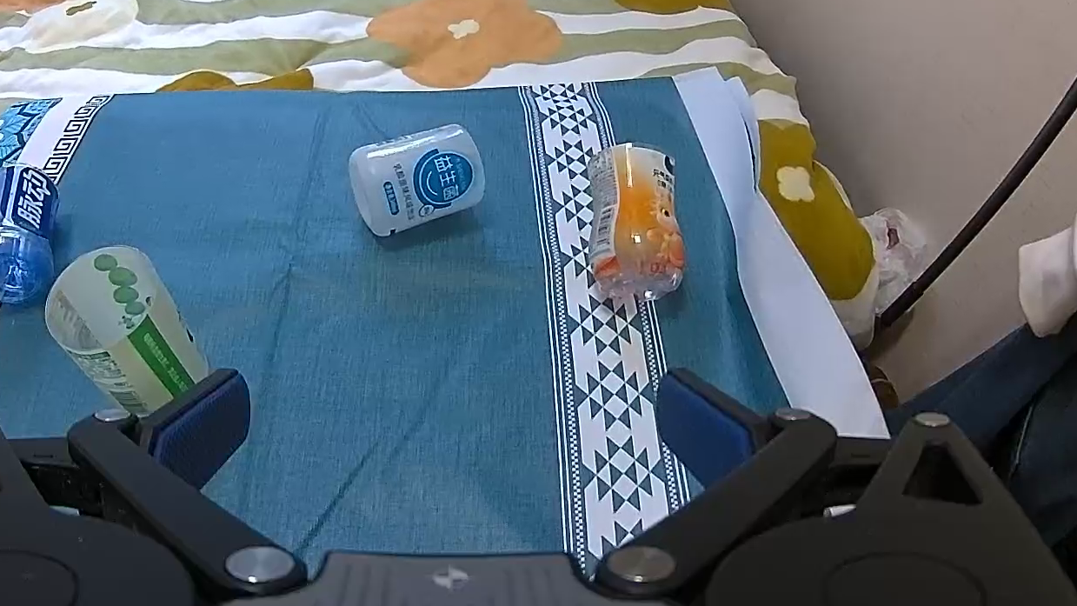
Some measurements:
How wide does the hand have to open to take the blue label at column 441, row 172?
Just about 0.038 meters.

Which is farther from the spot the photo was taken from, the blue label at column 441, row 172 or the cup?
The blue label.

